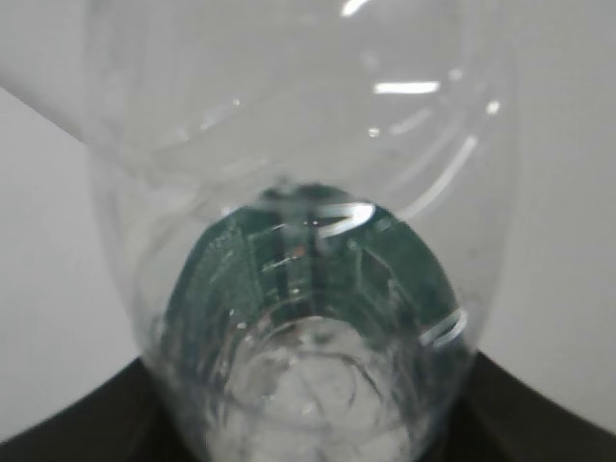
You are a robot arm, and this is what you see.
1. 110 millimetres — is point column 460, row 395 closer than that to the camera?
yes
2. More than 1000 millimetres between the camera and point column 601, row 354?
no
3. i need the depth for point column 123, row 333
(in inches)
I'd say 15.1 inches.
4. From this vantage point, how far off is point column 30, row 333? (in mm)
About 343 millimetres from the camera.
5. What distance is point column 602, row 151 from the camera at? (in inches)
The camera is 16.6 inches from point column 602, row 151.
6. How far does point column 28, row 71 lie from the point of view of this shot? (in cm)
47.2 centimetres, roughly.
